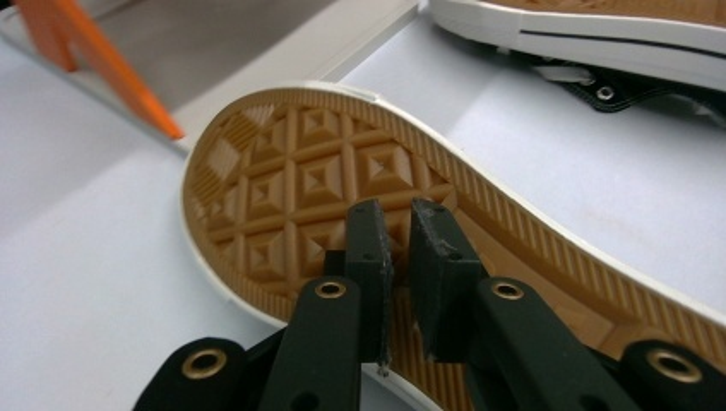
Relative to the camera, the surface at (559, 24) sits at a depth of 0.218 m.
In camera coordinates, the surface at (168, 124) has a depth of 0.205 m.
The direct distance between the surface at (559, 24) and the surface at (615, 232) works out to 0.124 m.
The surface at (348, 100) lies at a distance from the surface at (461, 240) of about 0.094 m.
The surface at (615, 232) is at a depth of 0.193 m.
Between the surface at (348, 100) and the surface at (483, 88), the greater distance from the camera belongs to the surface at (483, 88).
